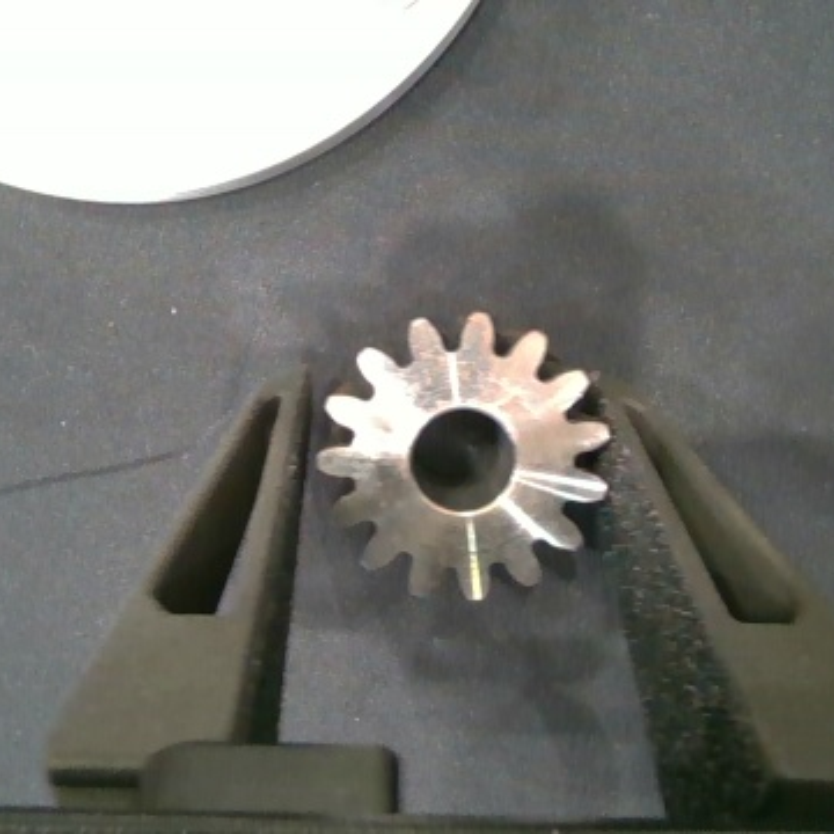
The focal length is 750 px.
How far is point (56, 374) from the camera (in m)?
0.131
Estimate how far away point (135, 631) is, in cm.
7.4
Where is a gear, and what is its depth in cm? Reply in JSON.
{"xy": [503, 483], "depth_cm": 11.4}
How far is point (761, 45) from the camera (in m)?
0.122
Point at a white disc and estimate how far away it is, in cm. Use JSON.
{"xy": [91, 100], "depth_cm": 11.8}
